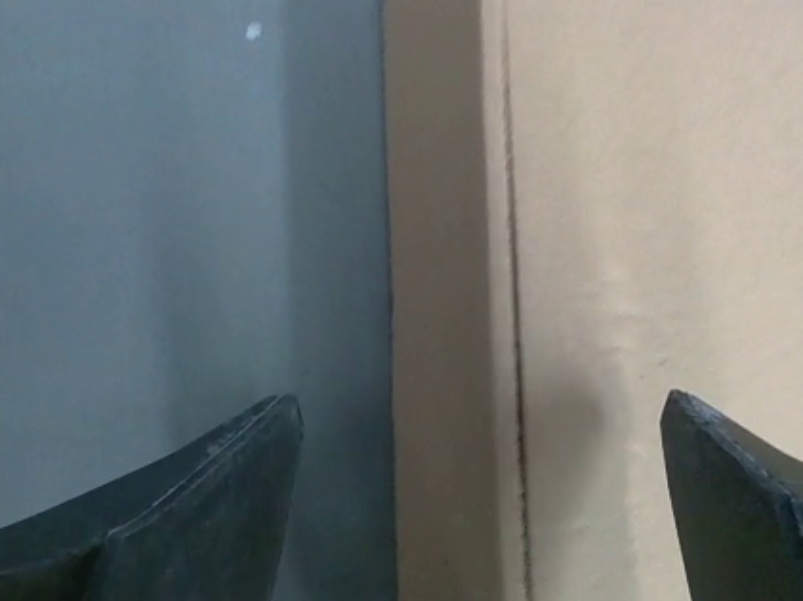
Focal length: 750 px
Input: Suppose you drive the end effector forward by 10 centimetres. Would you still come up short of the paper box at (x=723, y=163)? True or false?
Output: False
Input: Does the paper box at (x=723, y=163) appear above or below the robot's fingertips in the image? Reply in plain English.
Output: In the image, the paper box at (x=723, y=163) is above the robot's fingertips.
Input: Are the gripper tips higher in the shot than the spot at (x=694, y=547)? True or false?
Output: True.
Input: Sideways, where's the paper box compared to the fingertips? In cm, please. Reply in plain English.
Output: Probably 6.1 centimetres to the right.
